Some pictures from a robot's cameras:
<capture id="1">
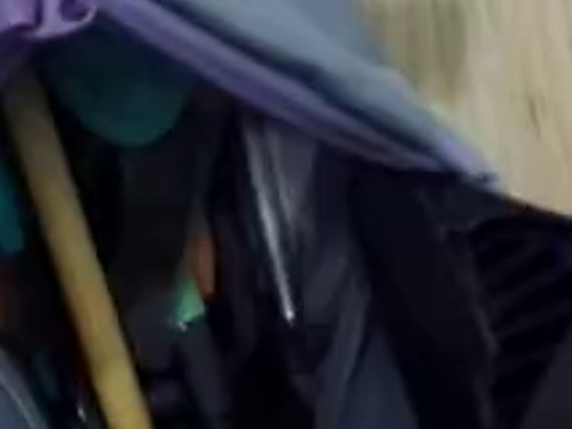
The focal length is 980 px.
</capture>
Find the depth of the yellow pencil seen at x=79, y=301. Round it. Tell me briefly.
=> Roughly 23 cm from the viewpoint.
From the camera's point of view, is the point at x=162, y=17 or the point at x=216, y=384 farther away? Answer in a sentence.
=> It would be the point at x=216, y=384.
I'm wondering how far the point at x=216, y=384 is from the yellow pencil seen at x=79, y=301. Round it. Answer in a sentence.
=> I'd say 4 cm.
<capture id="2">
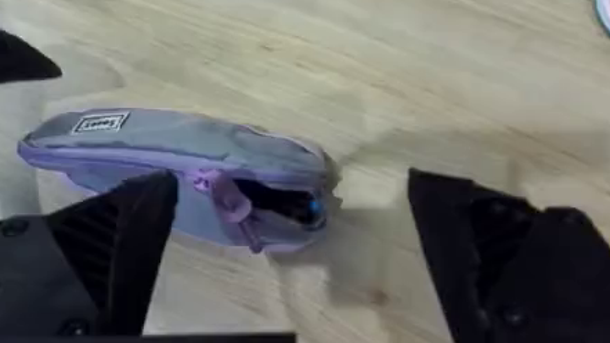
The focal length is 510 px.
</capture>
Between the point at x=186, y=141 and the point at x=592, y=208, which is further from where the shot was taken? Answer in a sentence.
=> The point at x=592, y=208 is the more distant one.
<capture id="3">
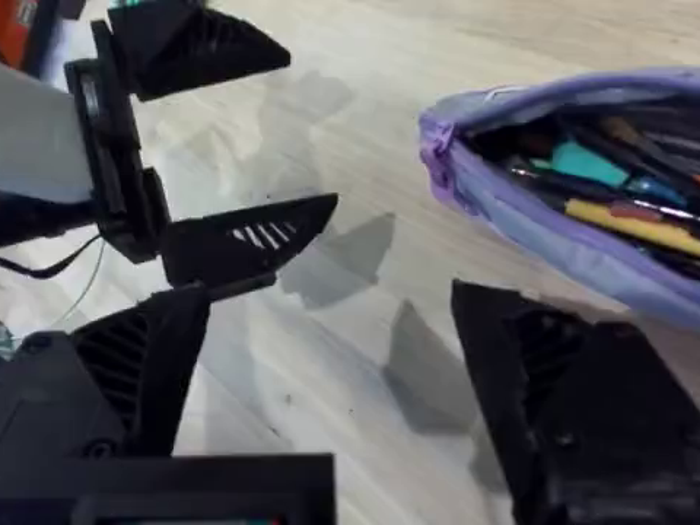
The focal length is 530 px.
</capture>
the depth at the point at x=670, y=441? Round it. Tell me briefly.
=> Somewhere near 11 cm.
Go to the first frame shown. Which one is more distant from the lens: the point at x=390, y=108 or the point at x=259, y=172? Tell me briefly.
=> Probably the point at x=259, y=172.
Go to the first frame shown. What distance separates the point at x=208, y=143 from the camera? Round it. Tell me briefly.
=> 23 cm.
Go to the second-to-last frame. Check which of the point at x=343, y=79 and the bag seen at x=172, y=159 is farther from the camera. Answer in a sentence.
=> The point at x=343, y=79 is further.
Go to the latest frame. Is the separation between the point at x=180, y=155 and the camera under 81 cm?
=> yep
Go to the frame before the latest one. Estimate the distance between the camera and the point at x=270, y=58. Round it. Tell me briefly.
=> Estimated at 39 cm.
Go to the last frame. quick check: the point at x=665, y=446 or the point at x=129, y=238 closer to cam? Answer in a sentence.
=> That would be the point at x=665, y=446.
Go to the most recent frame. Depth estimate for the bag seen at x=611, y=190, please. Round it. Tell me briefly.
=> Close to 27 cm.
